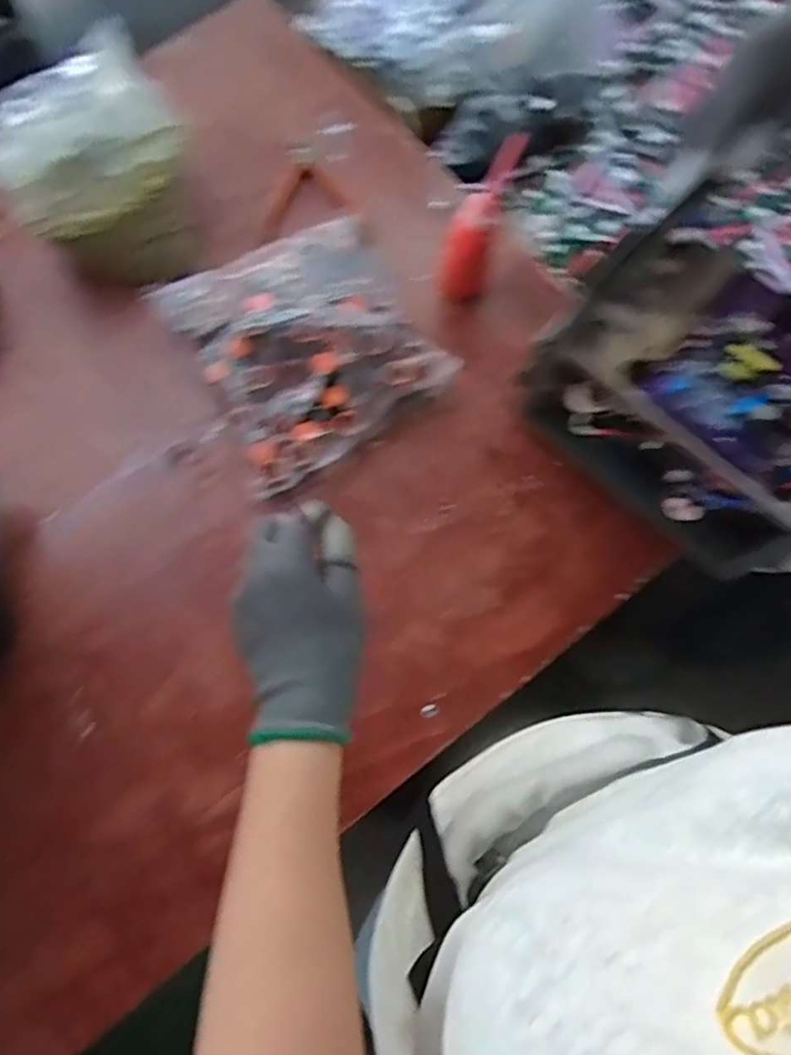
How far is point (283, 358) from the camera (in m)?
0.58
